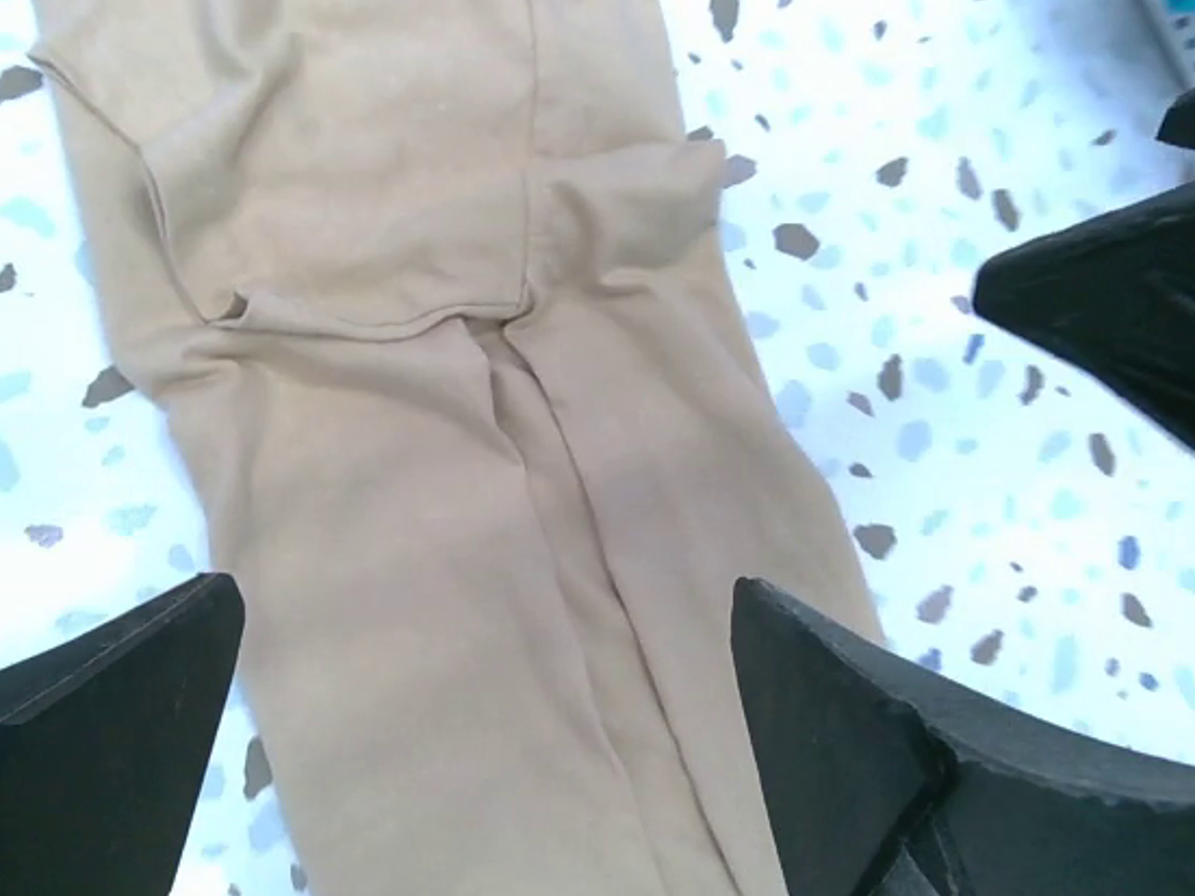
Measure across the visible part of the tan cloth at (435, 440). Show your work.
True span ≈ 21.0 cm
Edges: (209, 515), (744, 338)
Span in the image = sqrt((744 - 209)^2 + (515 - 338)^2) = 564 px
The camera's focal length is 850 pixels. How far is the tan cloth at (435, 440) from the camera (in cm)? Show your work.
Depth = focal length * true span / span in the image = 850 * 21.0 / 564 = 31.6 cm
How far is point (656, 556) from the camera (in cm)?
31.2
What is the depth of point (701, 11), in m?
0.353
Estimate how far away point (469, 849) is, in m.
0.285
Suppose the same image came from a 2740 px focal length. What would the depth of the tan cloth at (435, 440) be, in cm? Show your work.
Depth = focal length * true span / span in the image = 2740 * 21.0 / 564 = 102.0 cm
